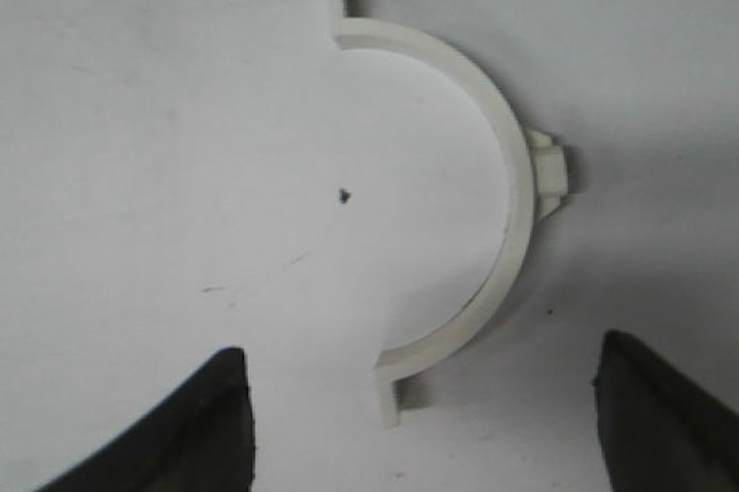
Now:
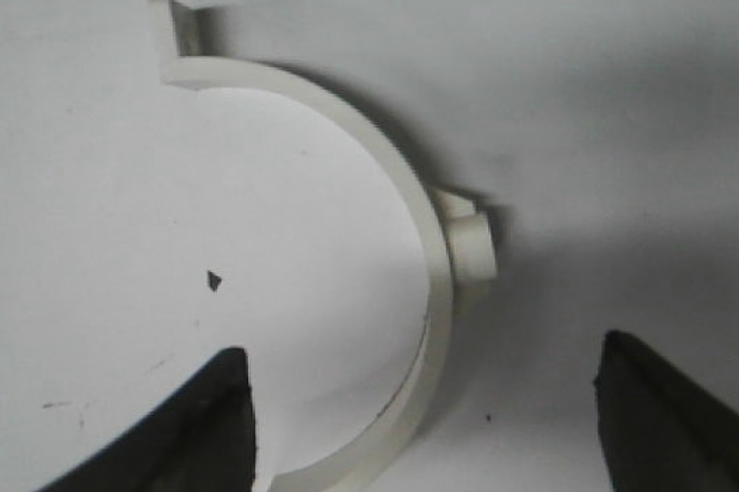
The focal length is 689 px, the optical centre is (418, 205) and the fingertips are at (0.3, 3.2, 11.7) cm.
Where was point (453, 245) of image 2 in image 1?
[536, 166]
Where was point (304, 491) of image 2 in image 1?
[410, 354]
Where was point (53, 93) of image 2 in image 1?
[235, 47]
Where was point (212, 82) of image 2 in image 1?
[365, 38]
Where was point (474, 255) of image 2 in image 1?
[552, 176]
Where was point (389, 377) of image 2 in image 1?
[474, 276]
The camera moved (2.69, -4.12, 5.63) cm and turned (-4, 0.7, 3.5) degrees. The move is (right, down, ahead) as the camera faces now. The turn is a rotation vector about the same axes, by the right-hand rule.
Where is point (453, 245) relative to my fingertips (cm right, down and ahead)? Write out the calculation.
Match in image 1: (536, 166)
Lens distortion: small
Corrected for the turn = (536, 166) rotated by (4, -0.7, -3.5) degrees = (524, 111)
Parallax in y = 111 - 245 = -134 px
Pixels from centre = 111 - 205 = -94 px
Depth = (focal length × move down - pixels from centre × move ahead) / parallax = (689 × (-4.12) - (-94) × 5.63) / (-134) = (-2838.68 - (-529.22)) / (-134) = -2309.46 / (-134) = 17.2 cm
Right of the camera = (x - centre x) × depth / focal length = (453 - 418) × 17.2 / 689 = 0.9 cm
Down from the camera = (y - centre y) × depth / focal length = (245 - 205) × 17.2 / 689 = 1.0 cm
Offset = (right, down, depth) - fingertips = (0.9, 1.0, 17.2) - (0.3, 3.2, 11.7) = (0.6, -2.2, 5.5) cm
Is that point where the fingertips would close? no
